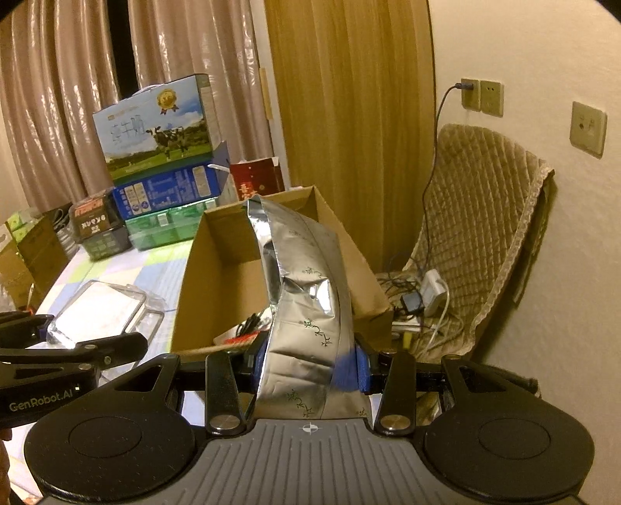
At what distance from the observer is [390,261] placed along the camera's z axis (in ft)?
3.518

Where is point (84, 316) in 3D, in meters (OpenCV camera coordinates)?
(-0.489, 0.103, 0.495)

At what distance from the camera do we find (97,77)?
39.94 inches

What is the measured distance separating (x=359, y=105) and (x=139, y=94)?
578 millimetres

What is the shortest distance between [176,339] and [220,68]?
58.67 inches

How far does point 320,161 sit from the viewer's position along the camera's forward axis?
0.811 metres

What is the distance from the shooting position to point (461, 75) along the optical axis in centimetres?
58.4

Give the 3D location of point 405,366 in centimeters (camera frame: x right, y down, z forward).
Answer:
(3.0, 3.0, 8.4)

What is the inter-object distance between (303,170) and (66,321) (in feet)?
2.463

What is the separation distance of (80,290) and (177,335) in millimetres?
539

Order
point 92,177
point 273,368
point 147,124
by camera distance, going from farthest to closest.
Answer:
point 92,177
point 147,124
point 273,368

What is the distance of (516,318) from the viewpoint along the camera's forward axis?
0.624 metres

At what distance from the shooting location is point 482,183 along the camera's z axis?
0.590 m

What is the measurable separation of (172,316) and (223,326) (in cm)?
11.6

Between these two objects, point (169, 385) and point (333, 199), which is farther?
point (333, 199)

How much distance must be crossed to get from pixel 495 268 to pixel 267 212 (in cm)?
62.3

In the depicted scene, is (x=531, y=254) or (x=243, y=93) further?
(x=243, y=93)

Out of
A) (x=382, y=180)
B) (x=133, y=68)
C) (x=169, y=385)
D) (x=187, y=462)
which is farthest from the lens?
(x=133, y=68)

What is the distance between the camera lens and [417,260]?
95.0 centimetres

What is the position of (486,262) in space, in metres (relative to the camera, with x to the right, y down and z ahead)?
(0.428, -0.017, 0.608)

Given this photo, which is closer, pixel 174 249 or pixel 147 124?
pixel 147 124

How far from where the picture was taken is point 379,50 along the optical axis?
2.087 feet

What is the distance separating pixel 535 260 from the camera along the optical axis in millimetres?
528
